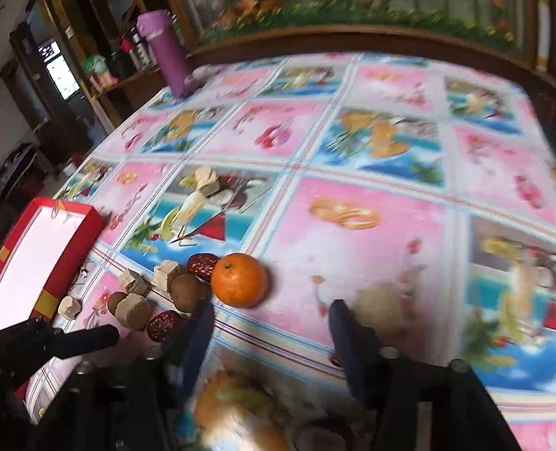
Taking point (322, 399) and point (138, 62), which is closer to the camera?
point (322, 399)

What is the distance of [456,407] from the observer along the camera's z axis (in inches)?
1.67

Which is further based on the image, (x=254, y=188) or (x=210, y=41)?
(x=210, y=41)

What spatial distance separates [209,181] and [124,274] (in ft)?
0.351

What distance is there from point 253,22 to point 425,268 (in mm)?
1368

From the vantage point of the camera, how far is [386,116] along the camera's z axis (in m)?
0.259

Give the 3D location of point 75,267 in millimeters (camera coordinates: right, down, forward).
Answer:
(-226, 44, 211)

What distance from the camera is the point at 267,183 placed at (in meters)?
0.222

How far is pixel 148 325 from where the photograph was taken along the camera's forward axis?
0.143 meters

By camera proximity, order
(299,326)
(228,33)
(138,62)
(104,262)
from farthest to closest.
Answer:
1. (138,62)
2. (228,33)
3. (104,262)
4. (299,326)

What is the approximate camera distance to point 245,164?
247mm

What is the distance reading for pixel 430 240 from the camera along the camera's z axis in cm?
15.4

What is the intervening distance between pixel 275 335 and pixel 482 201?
0.198 metres

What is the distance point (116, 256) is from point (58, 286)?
0.087 m

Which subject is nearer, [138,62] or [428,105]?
[428,105]

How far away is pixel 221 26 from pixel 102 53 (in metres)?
1.148

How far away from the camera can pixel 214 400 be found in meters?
0.118

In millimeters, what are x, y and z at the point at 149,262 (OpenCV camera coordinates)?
(-110, 31, 196)

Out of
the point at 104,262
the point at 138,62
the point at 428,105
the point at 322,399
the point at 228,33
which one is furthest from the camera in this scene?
the point at 138,62

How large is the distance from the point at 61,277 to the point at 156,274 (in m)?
0.155

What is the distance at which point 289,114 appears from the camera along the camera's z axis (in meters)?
0.297

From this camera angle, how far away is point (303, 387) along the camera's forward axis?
4.59 inches

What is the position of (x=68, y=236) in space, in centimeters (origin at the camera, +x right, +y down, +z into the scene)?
(-27.5, 1.0, 24.7)
